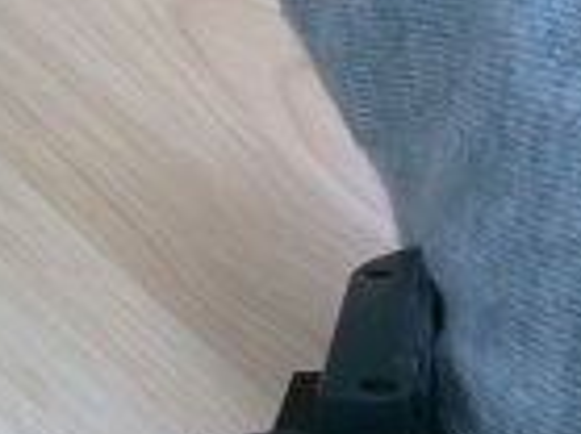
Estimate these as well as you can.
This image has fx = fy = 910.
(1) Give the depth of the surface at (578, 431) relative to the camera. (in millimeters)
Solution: Around 76 millimeters
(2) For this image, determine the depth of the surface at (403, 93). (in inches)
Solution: Around 3.4 inches
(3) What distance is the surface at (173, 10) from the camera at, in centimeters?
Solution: Around 18.7 centimeters
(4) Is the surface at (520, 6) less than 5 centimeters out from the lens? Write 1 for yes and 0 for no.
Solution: 0
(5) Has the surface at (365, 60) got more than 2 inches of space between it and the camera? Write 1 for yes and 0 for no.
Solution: 1
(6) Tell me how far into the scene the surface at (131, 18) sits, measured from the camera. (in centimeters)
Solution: Around 18.8 centimeters
